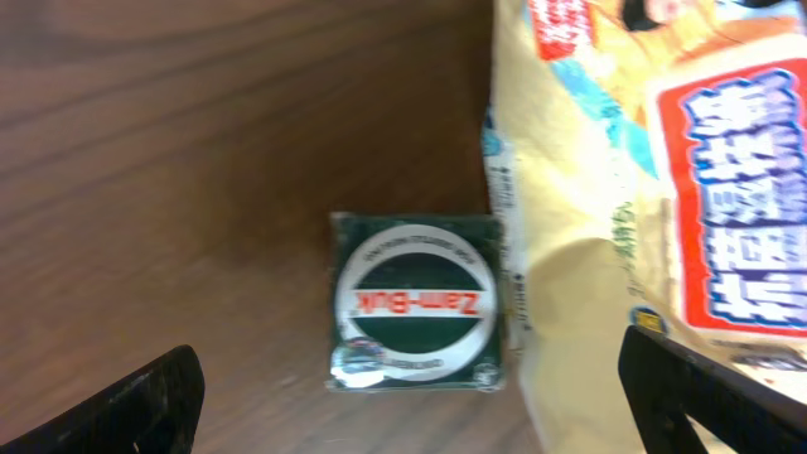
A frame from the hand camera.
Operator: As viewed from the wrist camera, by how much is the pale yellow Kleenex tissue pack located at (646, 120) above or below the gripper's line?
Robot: up: 4.6 cm
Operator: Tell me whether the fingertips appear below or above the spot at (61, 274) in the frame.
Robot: below
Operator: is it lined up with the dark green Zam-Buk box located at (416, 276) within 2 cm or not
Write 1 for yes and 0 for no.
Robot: 1
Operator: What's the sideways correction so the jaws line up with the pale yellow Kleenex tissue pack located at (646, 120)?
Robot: right: 8.4 cm
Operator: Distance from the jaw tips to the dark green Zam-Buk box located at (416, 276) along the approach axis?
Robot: 5.4 cm
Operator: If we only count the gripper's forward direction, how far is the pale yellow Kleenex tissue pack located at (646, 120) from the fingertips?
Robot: 7.1 cm
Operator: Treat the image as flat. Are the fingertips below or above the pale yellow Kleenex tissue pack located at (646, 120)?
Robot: below
